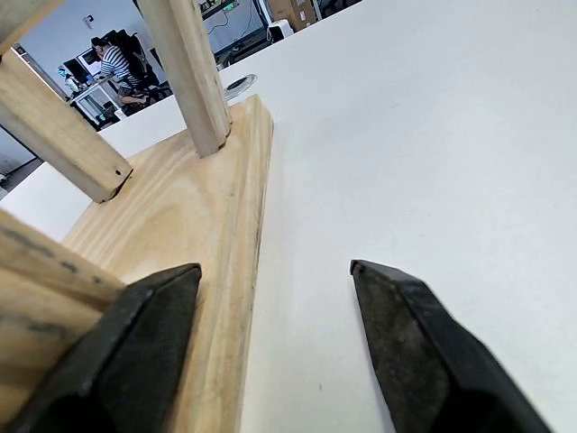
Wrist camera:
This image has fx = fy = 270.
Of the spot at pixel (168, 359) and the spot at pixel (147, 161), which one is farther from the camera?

spot at pixel (147, 161)

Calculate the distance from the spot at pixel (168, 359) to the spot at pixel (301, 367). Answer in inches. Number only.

1.7

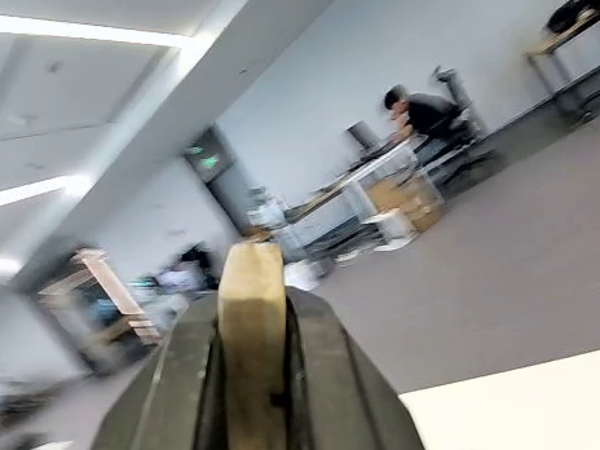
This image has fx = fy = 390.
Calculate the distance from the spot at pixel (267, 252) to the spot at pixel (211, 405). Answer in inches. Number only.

1.6

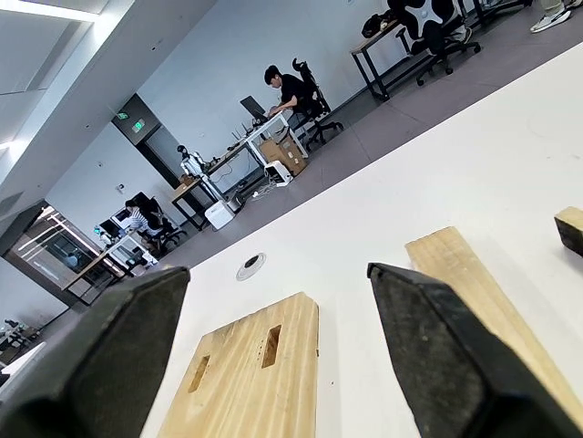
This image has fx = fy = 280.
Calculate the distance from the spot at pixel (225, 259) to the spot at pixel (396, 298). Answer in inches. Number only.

18.9

